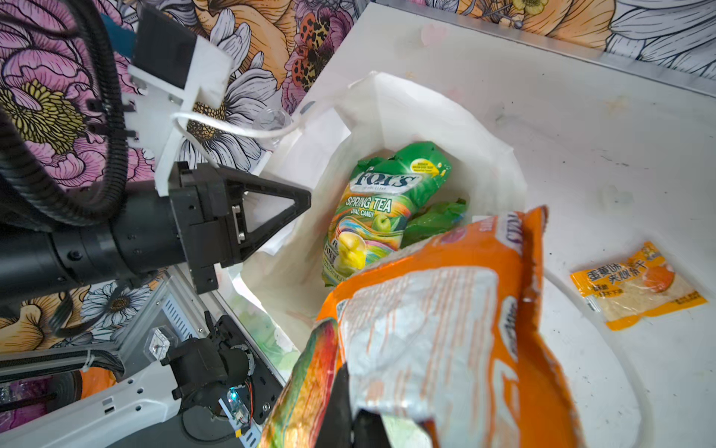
### Tell me how wide the green packet @ (391,187) is. Report lengths in cm. Just the number.
6.8

### Guess how far the green packet @ (391,187) is from the lens. Report lengths in cm. Just the number.
21.5

### At what distance from the camera does the large glossy orange plastic packet @ (429,322) appear in cm? Just the number.
7.6

### What would the green packet @ (391,187) measure tip to tip in cm? Just the number.
15.1

